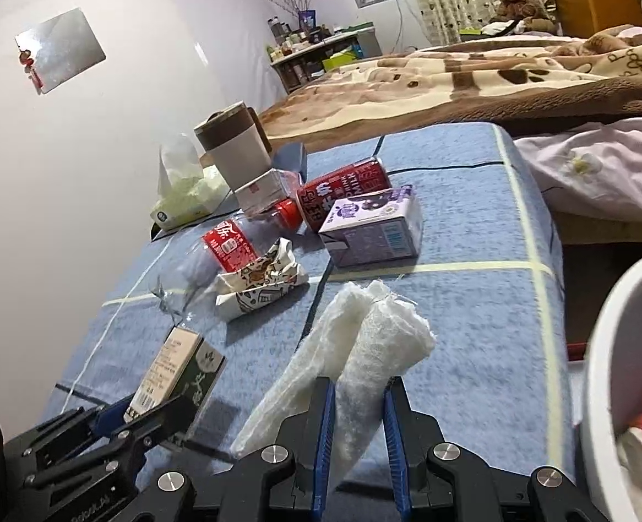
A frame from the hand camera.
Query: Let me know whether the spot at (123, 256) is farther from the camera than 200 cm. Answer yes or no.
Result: no
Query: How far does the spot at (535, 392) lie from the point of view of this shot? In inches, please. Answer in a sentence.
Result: Seen from the camera, the spot at (535, 392) lies at a depth of 5.3 in.
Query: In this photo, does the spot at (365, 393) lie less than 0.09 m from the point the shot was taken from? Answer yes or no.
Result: no
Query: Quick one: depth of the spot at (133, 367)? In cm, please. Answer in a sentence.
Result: The depth of the spot at (133, 367) is 30.3 cm.
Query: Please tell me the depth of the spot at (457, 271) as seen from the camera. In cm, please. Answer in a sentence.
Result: Relative to the camera, the spot at (457, 271) sits at a depth of 22.0 cm.
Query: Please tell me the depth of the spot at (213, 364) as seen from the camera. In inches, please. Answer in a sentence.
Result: The range from the camera to the spot at (213, 364) is 7.5 in.
